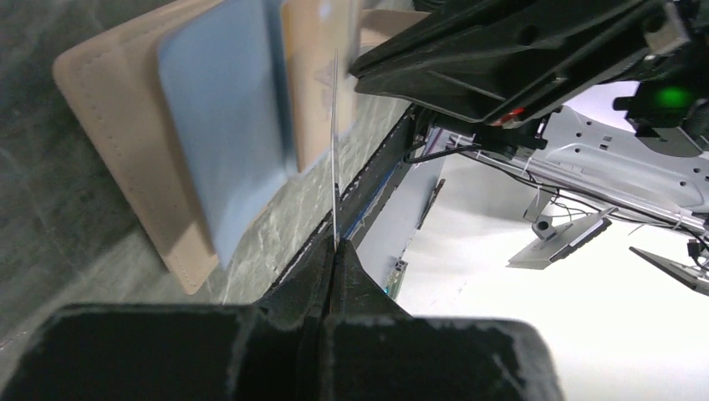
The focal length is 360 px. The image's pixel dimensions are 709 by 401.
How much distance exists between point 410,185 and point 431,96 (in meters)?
0.424

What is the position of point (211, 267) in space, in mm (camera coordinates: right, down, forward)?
(-64, 29, 162)

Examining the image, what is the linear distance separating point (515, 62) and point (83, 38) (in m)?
0.179

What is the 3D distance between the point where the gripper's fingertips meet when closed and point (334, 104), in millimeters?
79

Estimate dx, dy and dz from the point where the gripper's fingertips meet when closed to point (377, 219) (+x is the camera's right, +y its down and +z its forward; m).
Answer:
(0.038, 0.004, 0.326)

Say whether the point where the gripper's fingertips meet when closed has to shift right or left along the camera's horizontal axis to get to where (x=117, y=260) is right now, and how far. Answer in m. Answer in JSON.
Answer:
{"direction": "left", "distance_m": 0.078}

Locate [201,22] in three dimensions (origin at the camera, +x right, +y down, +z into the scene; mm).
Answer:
(-44, -52, 104)

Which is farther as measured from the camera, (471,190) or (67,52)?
(471,190)

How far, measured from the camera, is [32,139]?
89 mm

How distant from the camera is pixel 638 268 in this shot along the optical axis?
0.947 m

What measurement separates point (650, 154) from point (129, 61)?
19.96 inches

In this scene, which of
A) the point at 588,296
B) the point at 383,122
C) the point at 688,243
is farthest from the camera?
the point at 588,296

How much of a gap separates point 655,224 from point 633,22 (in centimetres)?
78.8

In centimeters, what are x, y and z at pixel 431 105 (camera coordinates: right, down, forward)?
(4.4, -5.5, 20.4)

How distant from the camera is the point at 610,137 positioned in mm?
417

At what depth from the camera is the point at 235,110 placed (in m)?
0.133

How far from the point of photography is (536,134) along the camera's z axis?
0.438 m

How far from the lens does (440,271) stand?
146.3cm

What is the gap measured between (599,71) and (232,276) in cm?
21.4

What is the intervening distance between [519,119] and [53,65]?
20.5 cm

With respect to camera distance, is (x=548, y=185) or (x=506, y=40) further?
(x=548, y=185)

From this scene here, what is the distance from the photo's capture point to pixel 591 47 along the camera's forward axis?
0.520 ft

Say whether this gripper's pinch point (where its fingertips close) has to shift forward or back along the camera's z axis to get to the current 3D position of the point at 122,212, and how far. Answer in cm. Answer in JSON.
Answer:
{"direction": "back", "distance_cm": 2.8}

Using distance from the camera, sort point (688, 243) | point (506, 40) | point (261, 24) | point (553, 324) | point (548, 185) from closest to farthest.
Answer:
point (261, 24)
point (506, 40)
point (688, 243)
point (548, 185)
point (553, 324)

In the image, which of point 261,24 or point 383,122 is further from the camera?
point 383,122

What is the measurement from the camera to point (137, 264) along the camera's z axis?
137 mm

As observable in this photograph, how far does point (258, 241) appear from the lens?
0.217 m
